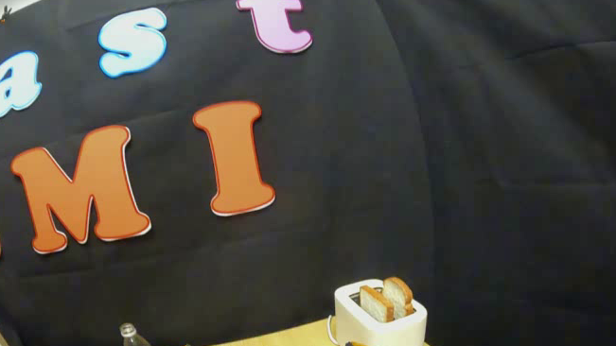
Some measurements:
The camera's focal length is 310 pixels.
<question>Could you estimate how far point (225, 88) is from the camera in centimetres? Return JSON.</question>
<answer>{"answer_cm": 69.0}</answer>
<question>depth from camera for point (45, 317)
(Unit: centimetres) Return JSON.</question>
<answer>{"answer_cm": 50.3}</answer>
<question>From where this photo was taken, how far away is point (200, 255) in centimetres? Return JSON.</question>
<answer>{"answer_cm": 66.1}</answer>
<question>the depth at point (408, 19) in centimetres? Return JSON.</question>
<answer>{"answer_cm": 79.0}</answer>
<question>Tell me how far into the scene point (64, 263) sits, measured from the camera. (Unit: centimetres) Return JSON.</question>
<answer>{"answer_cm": 54.0}</answer>
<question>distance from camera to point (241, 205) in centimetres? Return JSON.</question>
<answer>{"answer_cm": 69.8}</answer>
